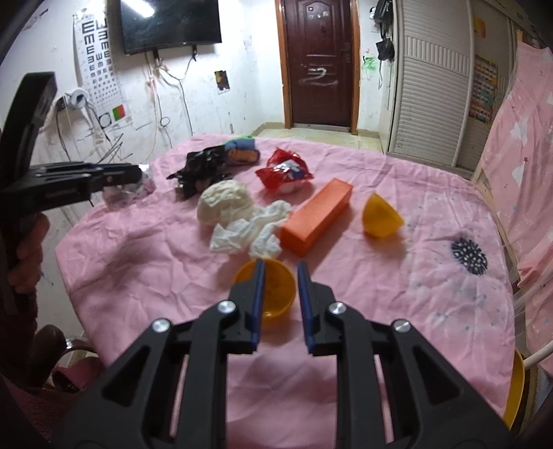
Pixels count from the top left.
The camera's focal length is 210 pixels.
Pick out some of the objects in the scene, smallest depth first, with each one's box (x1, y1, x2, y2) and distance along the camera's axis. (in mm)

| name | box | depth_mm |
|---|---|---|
| yellow cup | [234, 259, 296, 324] | 131 |
| white crumpled tissue | [197, 180, 291, 258] | 165 |
| orange rectangular block | [280, 178, 353, 257] | 170 |
| yellow cup | [362, 193, 404, 238] | 171 |
| cream cloth ball | [197, 180, 255, 227] | 183 |
| red plastic bag | [256, 148, 313, 193] | 226 |
| black plastic bag | [167, 145, 233, 199] | 244 |
| brown door | [284, 0, 353, 127] | 2264 |

